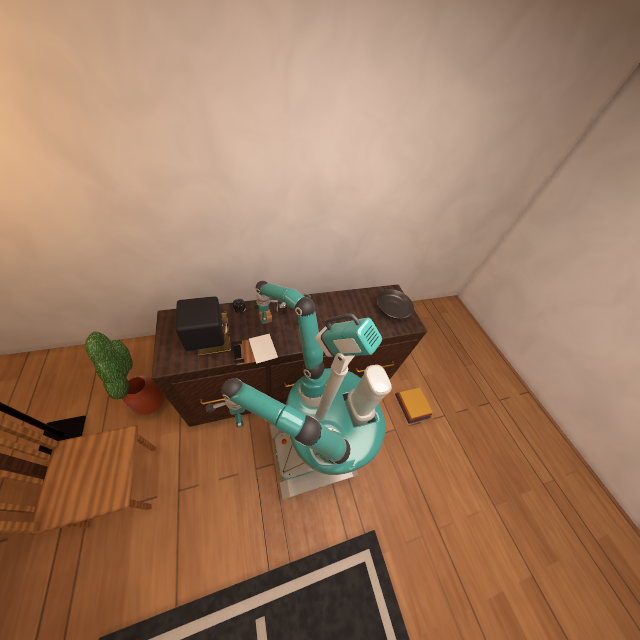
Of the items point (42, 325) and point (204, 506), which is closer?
point (204, 506)

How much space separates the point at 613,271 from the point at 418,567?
8.376 feet

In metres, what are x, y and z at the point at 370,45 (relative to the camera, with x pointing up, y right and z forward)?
(1.362, 0.251, 1.329)

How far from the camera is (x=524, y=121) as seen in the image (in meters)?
1.869

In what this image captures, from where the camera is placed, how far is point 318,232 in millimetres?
2123

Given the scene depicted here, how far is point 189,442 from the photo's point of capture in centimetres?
201.2

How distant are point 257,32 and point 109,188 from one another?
1095mm

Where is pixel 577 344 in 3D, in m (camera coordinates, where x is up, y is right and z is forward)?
(-0.211, 2.220, 2.311)

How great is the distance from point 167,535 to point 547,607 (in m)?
2.471

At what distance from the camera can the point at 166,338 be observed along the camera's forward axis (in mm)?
1573

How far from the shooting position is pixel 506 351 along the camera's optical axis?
294.8 centimetres

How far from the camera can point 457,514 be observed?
6.473ft

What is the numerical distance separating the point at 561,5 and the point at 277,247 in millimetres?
2070

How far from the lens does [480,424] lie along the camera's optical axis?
2436 mm

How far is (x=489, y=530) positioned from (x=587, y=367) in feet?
5.118

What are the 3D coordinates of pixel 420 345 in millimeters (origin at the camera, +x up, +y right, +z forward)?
(-276, 1088, 2900)

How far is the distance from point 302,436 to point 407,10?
193.8 cm

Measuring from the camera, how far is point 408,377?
2.632 m

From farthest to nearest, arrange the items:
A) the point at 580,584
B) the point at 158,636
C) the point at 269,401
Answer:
the point at 580,584, the point at 158,636, the point at 269,401

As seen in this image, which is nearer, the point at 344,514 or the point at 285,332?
the point at 285,332

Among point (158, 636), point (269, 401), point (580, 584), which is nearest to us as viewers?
point (269, 401)

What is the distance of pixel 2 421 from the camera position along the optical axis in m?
1.195

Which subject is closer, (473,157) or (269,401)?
(269,401)
